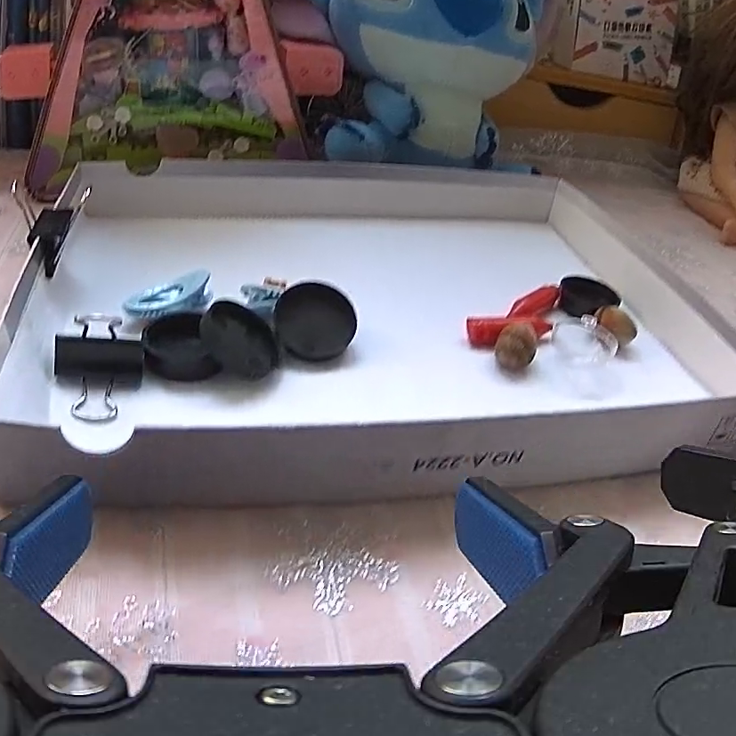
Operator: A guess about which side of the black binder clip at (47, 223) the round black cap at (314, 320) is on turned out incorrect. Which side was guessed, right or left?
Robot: left
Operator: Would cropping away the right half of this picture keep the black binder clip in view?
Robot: yes
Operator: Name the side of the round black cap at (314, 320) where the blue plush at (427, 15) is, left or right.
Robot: right
